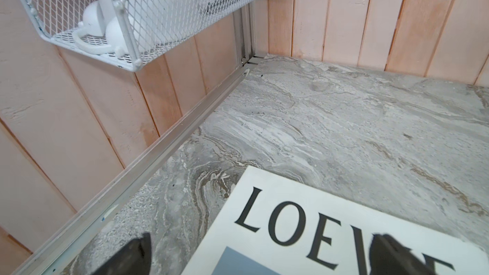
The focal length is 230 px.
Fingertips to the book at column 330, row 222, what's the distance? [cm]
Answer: approx. 8.9 cm
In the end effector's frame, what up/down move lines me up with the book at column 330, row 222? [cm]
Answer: 5.3 cm down
